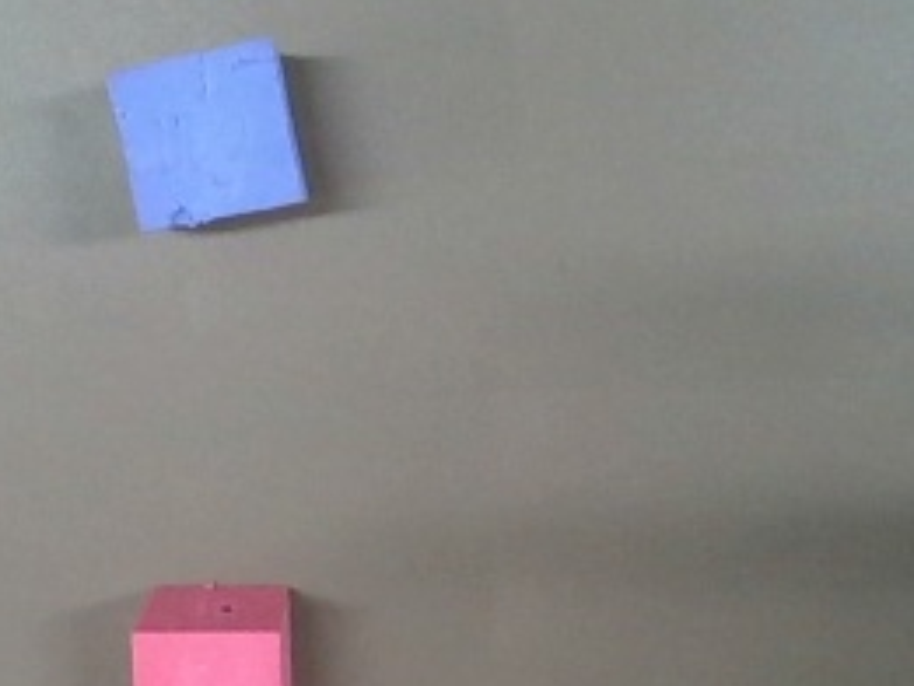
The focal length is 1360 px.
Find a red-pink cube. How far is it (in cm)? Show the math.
Location: (208, 677)
Endpoints: (131, 679), (292, 679)
Size in pixels = 292 - 131 = 161 px
True size: about 6.5 cm
Depth = focal length * true size / size in pixels = 1360 * 6.5 / 161 = 54.9 cm
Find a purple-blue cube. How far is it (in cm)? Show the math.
Location: (208, 134)
Endpoints: (121, 158), (299, 121)
Size in pixels = sqrt((299 - 121)^2 + (158 - 121)^2) = 182 px
True size: about 6.6 cm
Depth = focal length * true size / size in pixels = 1360 * 6.6 / 182 = 49.3 cm
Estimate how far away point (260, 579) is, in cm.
59.2
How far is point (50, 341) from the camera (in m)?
0.573
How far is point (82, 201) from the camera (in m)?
0.558
